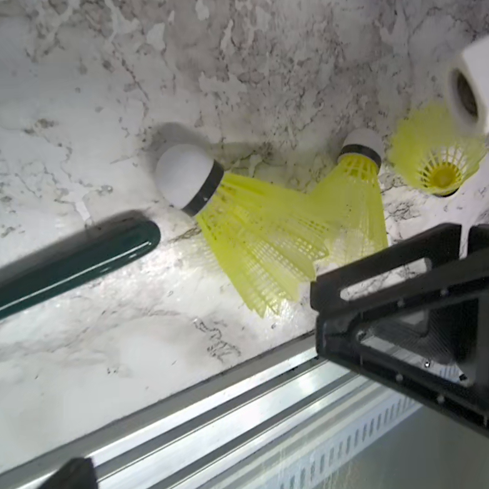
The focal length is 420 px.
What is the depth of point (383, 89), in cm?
27.7
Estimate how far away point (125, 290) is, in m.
0.19
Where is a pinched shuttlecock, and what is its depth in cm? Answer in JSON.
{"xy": [264, 229], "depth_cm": 18.5}
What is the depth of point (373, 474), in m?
0.41
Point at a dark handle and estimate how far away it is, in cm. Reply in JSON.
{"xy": [127, 244], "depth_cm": 17.7}
